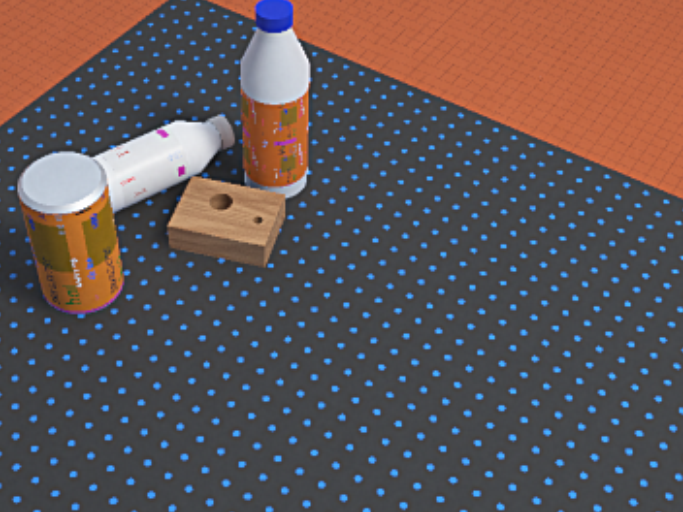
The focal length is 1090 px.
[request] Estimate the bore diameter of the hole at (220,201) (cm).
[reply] 2 cm
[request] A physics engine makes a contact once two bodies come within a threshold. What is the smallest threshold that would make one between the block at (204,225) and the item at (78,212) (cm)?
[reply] 5 cm
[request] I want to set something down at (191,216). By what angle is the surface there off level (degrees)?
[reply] 0°
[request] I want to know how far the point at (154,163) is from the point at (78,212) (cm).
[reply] 16 cm
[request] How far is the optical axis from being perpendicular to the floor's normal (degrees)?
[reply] 47°
